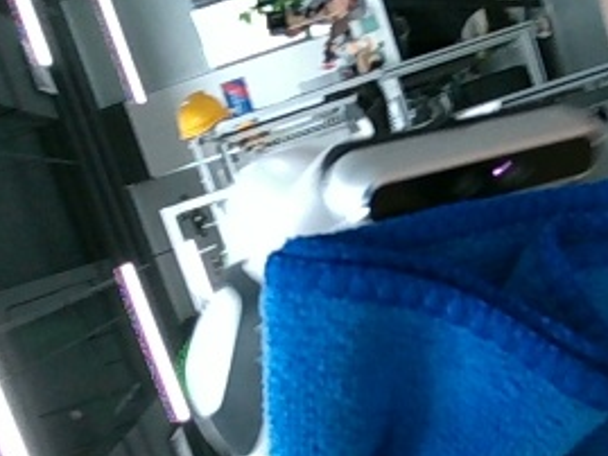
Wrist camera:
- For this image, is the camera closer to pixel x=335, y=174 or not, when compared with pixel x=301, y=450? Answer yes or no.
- no
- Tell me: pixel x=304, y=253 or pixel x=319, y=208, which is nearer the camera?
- Pixel x=304, y=253.
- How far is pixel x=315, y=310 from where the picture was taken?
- Roughly 13.3 centimetres from the viewpoint.
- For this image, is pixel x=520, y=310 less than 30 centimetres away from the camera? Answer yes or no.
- yes
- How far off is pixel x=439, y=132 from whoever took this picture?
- 24.6 centimetres.
